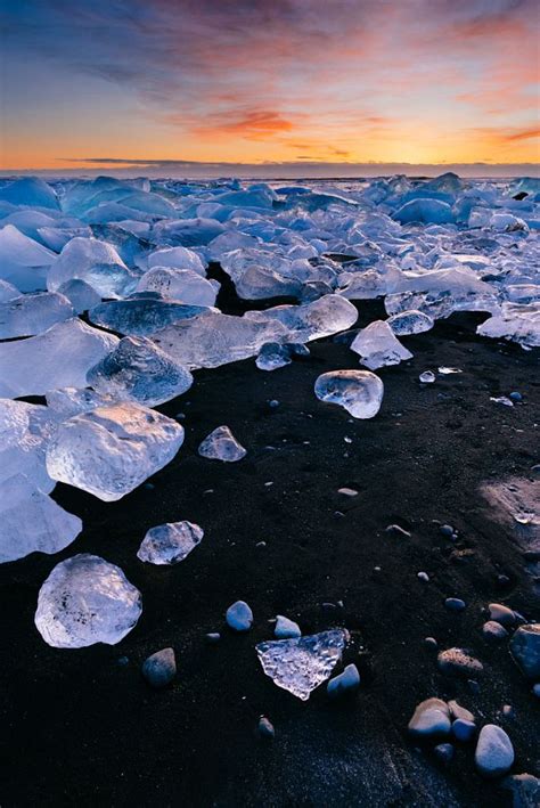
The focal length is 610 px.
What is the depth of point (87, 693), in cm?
103.0
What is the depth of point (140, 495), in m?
1.51
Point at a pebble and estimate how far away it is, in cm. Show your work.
Pixel: (493, 751)
Edges: (492, 724), (495, 776)
Size in pixels = √((495 - 492)² + (776 - 724)²) = 52 px
True size ≈ 8.0 cm
Distance = focal length × true size / size in pixels = 610 × 8.0 / 52 = 93.8 cm
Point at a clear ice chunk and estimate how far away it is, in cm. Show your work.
Pixel: (112, 449)
Edges: (47, 464), (182, 432)
Size in pixels = √((182 - 47)² + (464 - 432)²) = 139 px
True size ≈ 33.4 cm
Distance = focal length × true size / size in pixels = 610 × 33.4 / 139 = 146.6 cm
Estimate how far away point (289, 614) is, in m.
1.16
